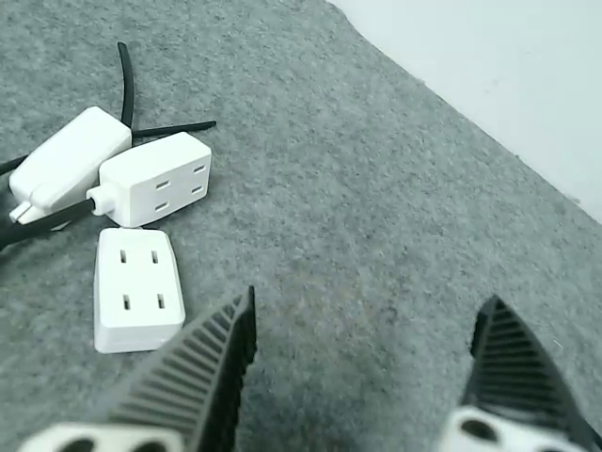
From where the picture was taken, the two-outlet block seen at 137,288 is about 155 mm away.
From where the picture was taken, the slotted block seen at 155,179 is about 175 mm away.
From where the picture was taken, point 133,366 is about 164 mm away.
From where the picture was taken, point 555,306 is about 323 mm away.
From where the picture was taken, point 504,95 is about 395 mm away.
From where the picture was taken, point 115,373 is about 160 mm away.
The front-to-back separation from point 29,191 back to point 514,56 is 214 mm.
